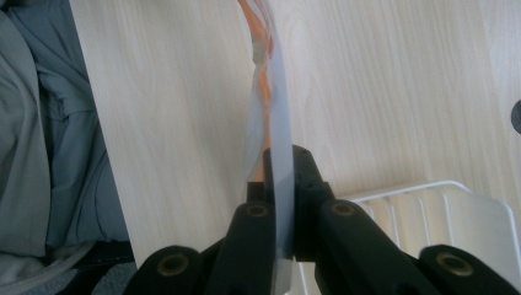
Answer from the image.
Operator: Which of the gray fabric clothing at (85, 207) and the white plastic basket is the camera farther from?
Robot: the gray fabric clothing
